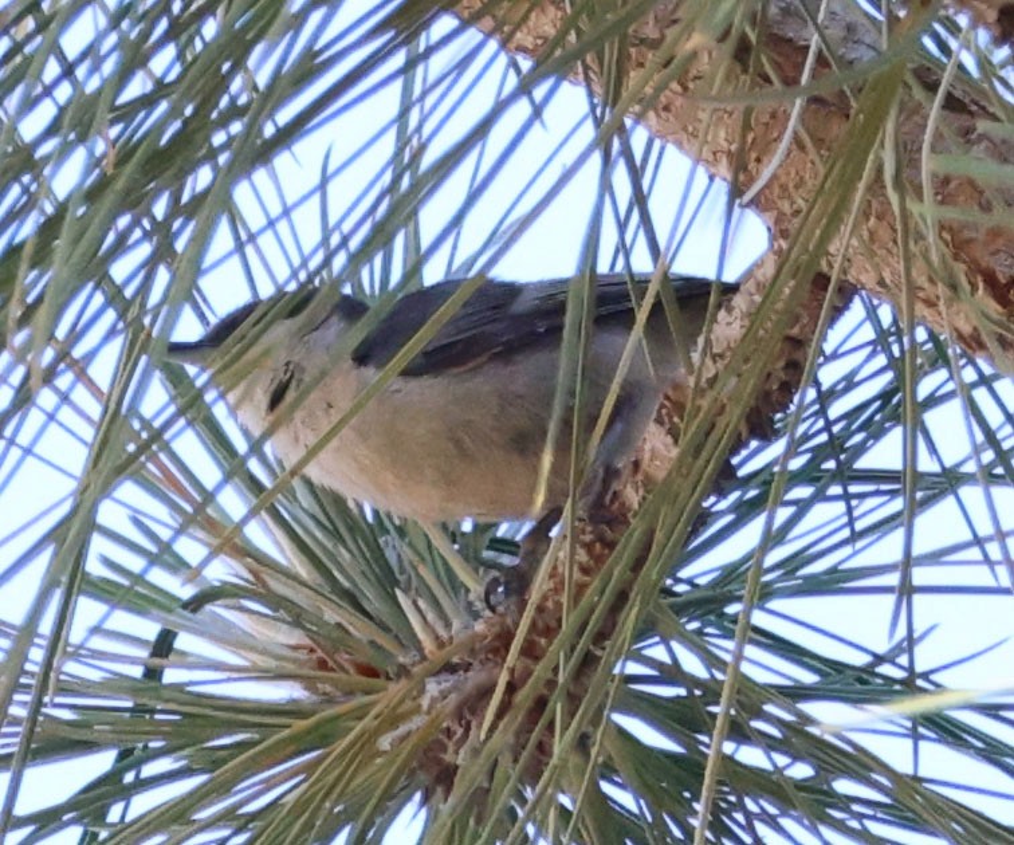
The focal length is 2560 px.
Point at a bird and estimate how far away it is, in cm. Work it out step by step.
Location: (452, 390)
Opposite edges: (171, 358), (686, 374)
Apparent span = √((686 − 171)² + (374 − 358)²) = 515 px
True span ≈ 9.0 cm
Distance = focal length × true span / apparent span = 2560 × 9.0 / 515 = 44.7 cm
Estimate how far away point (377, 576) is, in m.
0.386
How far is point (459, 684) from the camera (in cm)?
34.6
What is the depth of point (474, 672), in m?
0.347
